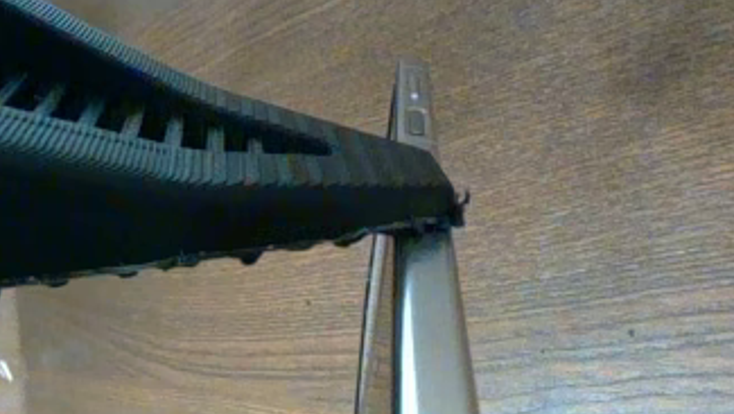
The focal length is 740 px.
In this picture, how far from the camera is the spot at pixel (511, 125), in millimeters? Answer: Looks like 246mm.
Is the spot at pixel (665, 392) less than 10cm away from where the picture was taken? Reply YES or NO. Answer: NO
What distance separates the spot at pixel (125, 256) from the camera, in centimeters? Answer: Roughly 7.2cm.
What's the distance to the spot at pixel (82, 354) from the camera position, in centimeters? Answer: Roughly 60.2cm.
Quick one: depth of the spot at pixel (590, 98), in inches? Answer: 8.7in, roughly.
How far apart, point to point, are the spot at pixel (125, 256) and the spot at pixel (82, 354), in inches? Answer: It comes to 22.9in.
